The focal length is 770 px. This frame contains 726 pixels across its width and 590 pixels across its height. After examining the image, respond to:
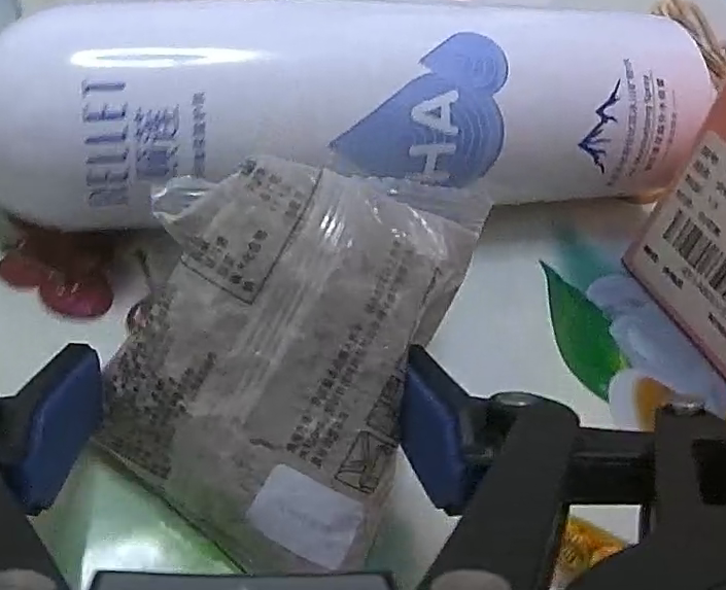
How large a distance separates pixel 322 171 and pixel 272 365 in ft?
0.121

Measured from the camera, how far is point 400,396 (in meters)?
0.140

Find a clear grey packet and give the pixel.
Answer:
[289, 350]

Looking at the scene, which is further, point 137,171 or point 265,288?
point 137,171

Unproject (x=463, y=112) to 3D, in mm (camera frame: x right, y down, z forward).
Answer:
(26, -44, 187)

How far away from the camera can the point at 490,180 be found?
0.202 metres

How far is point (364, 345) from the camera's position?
0.140 metres

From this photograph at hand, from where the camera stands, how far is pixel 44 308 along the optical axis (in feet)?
0.591

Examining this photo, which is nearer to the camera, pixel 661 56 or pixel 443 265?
pixel 443 265

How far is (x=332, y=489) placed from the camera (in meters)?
0.141

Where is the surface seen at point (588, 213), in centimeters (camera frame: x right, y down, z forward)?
(7.4, -2.5, 24.4)

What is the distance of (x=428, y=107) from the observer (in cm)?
18.3

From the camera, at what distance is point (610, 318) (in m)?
0.221

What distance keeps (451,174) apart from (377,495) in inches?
3.43

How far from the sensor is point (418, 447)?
5.13 inches

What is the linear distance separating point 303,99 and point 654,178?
0.374ft

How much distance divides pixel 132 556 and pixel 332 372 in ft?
0.189

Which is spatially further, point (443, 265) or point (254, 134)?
point (254, 134)
